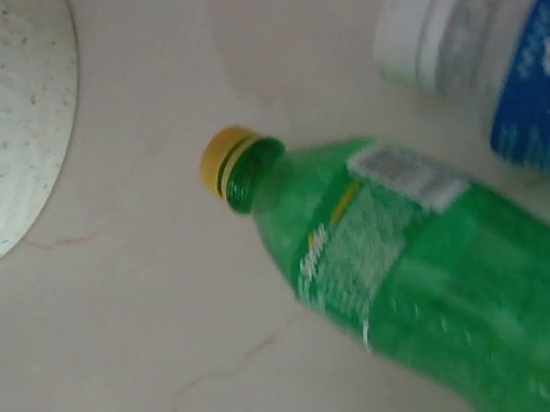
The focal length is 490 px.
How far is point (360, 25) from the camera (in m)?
0.20
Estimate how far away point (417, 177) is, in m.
0.14
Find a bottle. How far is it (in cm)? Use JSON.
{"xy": [451, 280], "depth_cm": 12.2}
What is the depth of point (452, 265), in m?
0.12
